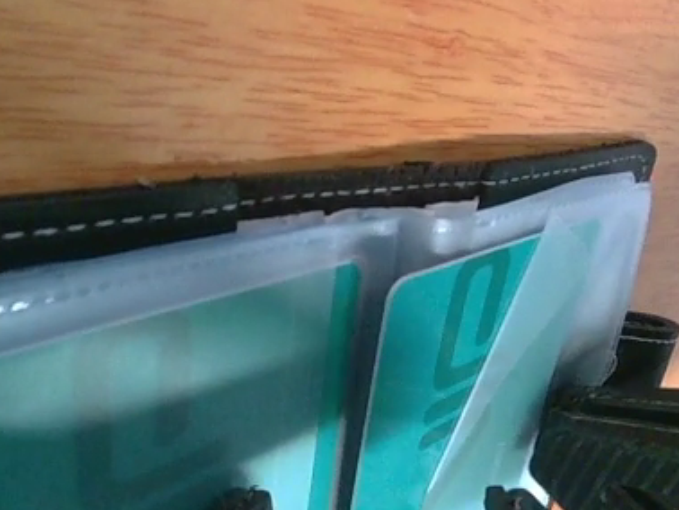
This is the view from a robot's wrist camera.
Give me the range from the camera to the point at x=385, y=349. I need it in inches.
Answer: The point at x=385, y=349 sits about 3.8in away.
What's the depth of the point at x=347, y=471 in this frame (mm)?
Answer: 106mm or so.
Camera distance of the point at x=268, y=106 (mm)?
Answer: The point at x=268, y=106 sits about 85mm away.
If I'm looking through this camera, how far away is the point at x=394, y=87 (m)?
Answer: 0.097m from the camera.
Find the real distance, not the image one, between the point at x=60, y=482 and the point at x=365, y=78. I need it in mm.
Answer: 60mm or so.
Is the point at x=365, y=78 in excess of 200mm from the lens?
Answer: No
